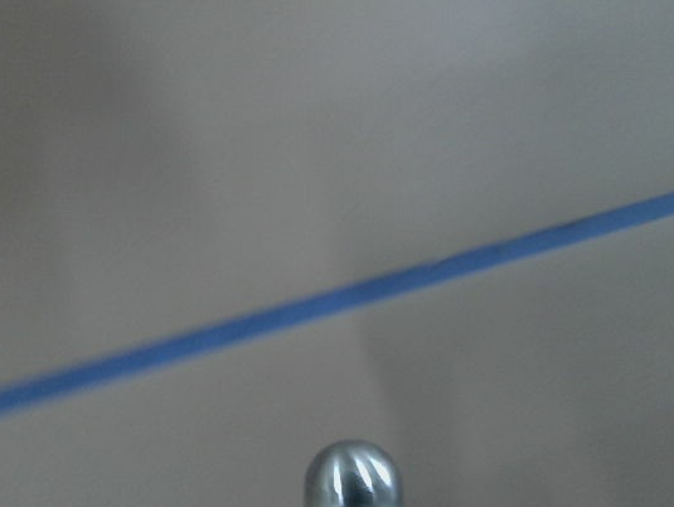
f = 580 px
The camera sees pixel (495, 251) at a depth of 10.1 in.
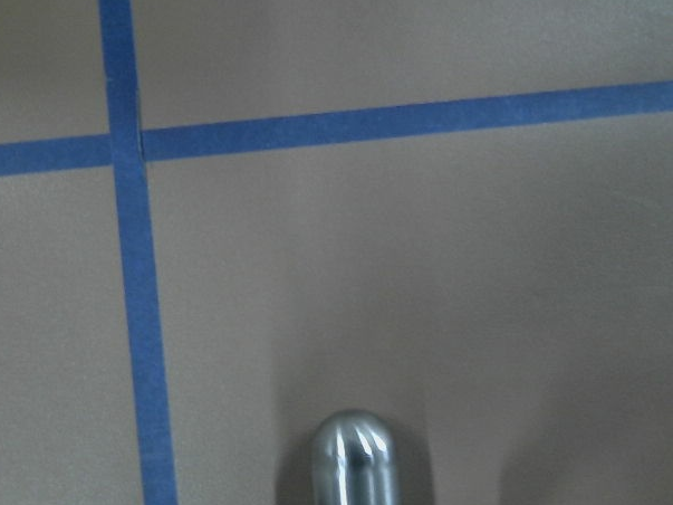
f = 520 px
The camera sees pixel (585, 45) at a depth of 6.4 in.
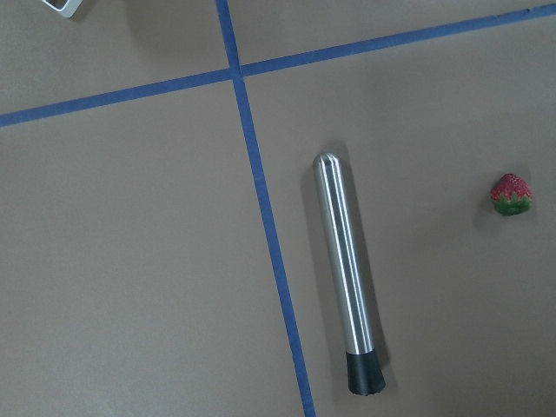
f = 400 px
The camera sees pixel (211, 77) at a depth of 13.7 in.
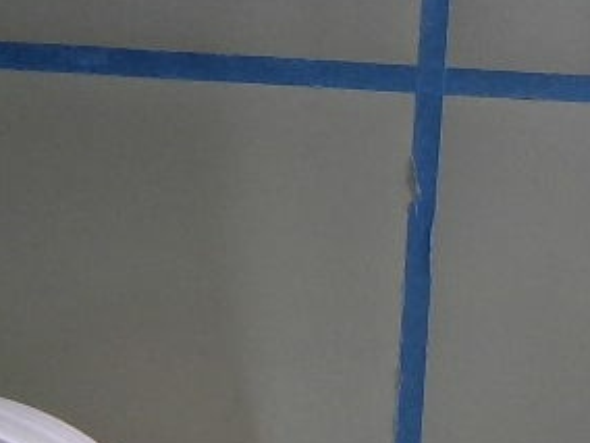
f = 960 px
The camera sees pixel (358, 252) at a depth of 14.0 in.
